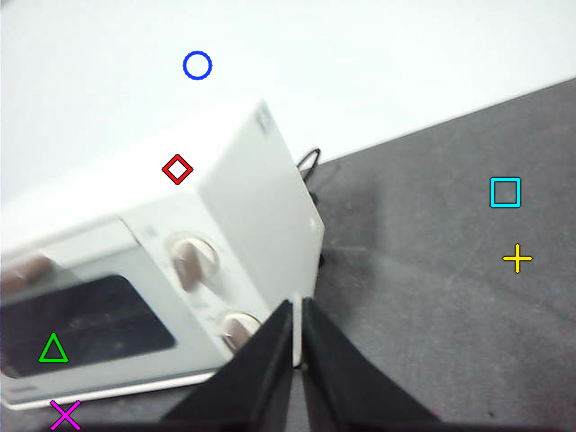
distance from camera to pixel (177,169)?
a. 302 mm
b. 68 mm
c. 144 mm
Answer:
a.
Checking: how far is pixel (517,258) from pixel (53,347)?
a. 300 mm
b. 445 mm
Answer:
b.
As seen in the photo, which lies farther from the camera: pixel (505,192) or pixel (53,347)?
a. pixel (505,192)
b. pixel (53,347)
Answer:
a.
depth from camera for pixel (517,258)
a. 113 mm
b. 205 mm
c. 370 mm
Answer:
c.
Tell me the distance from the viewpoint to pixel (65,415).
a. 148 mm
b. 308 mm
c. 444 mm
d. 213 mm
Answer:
c.
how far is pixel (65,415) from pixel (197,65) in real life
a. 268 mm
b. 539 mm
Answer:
b.
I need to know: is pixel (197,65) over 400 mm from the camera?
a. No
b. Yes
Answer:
b.
